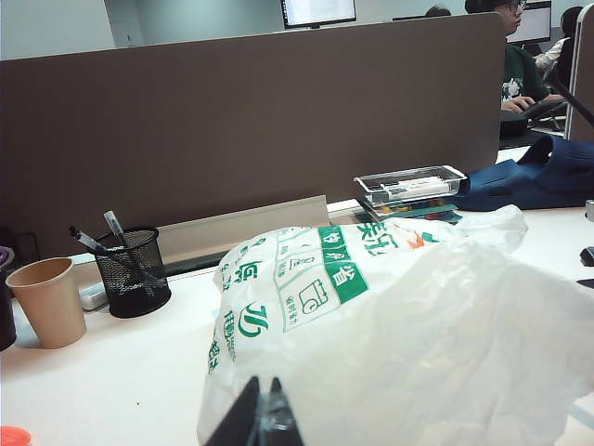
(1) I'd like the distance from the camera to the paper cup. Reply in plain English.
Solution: Roughly 0.491 m.
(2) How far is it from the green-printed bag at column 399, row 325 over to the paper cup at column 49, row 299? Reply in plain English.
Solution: Somewhere around 0.419 m.
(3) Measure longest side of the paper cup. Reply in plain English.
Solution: I'd put the paper cup at 0.110 m.
